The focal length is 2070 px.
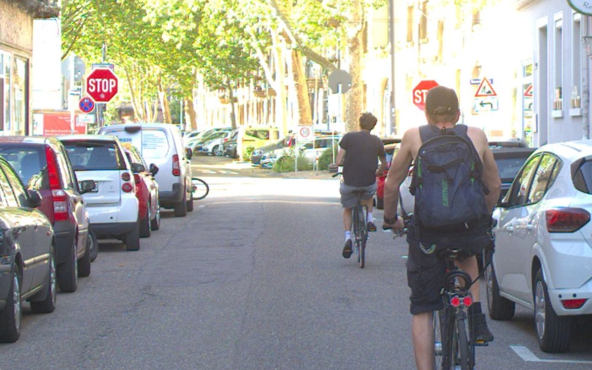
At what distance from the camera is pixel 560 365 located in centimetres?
1426

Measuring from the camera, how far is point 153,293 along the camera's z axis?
66.0ft

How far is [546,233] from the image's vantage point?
1514 centimetres

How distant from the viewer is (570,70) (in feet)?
142

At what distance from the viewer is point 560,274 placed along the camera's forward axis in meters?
14.5

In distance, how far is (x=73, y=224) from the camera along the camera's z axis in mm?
19743

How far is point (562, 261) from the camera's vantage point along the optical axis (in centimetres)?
1452

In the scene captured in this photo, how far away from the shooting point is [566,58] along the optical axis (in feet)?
150

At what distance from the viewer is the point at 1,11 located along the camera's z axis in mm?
42941
